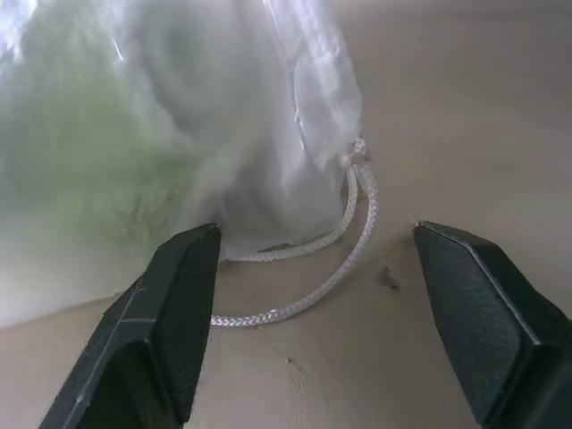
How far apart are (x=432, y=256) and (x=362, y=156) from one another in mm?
37

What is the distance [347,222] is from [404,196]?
0.02 meters

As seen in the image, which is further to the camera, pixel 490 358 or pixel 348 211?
pixel 348 211

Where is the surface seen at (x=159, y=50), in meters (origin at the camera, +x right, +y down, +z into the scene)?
(-0.028, -0.036, 0.076)

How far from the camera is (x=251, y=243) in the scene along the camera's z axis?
0.10 m

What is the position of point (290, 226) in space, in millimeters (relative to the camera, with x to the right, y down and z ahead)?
(1, 3, 101)

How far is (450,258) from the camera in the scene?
8.4 centimetres

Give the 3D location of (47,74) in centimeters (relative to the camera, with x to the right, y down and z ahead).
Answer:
(-4.8, -2.9, 7.0)

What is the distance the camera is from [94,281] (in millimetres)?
90

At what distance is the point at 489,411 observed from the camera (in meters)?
0.07

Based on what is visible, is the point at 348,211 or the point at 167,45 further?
the point at 348,211

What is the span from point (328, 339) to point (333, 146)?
0.05m

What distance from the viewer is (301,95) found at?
9.0 cm

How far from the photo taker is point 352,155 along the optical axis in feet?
0.36

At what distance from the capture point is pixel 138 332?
5.9cm

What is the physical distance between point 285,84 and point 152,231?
5.1 cm

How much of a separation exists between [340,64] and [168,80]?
0.134 ft

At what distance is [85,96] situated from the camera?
73 millimetres

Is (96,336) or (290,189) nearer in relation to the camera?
(96,336)

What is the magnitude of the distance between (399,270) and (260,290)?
0.04m

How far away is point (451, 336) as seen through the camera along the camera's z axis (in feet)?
0.26
